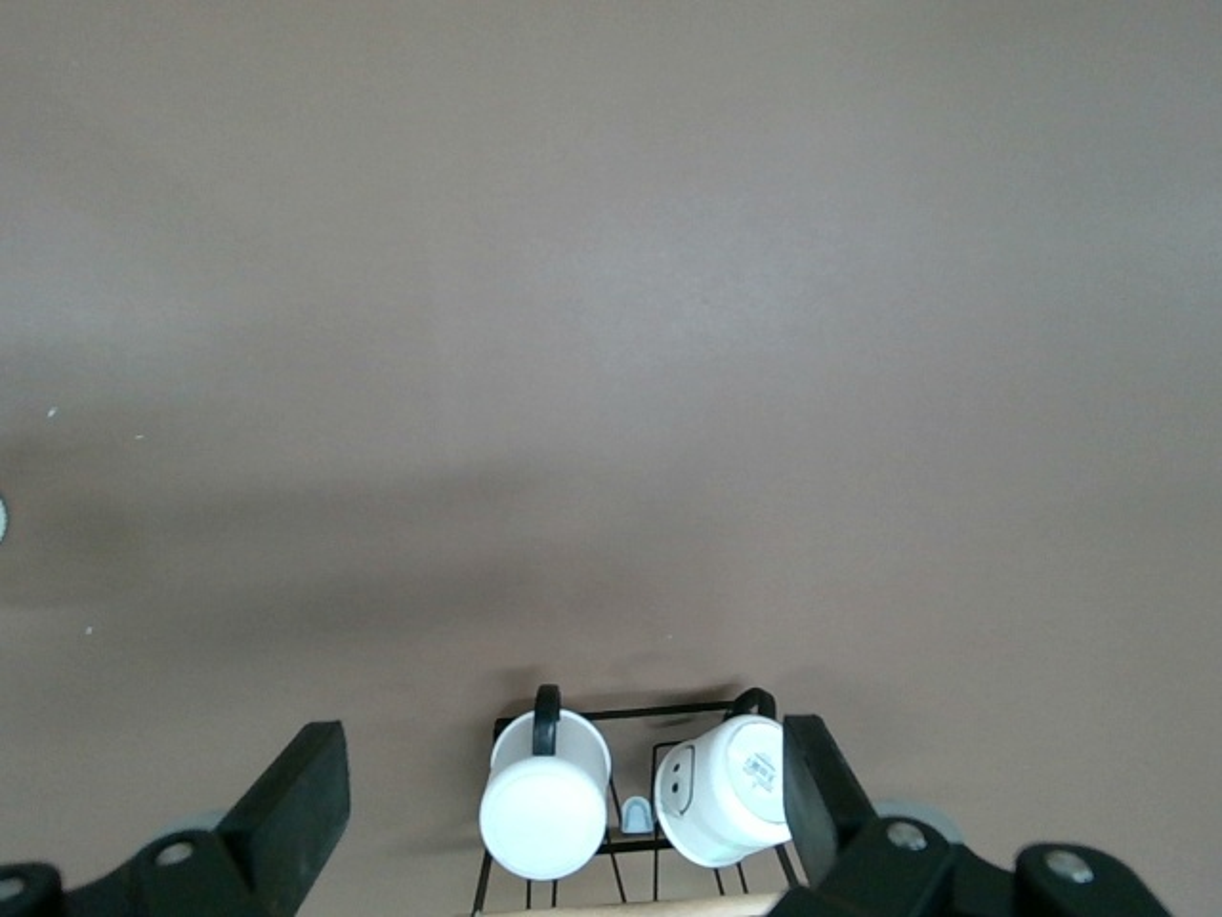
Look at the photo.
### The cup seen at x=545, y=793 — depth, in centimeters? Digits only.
50.6

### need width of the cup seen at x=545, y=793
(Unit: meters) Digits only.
0.082

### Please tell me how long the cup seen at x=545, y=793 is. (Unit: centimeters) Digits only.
12.2

